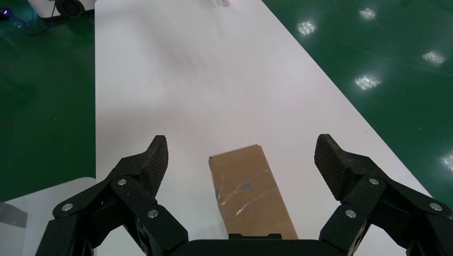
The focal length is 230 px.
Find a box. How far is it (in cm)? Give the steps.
Location: (252, 208)
Edges: (219, 210), (278, 189)
Span in pixels = √((278 - 219)² + (210 - 189)²) = 63 px
Actual span ≈ 5.1 cm
Depth = focal length · actual span / span in pixels = 230 · 5.1 / 63 = 18.6 cm
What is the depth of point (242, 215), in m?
0.182
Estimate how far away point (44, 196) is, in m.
0.758
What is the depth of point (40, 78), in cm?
156.8
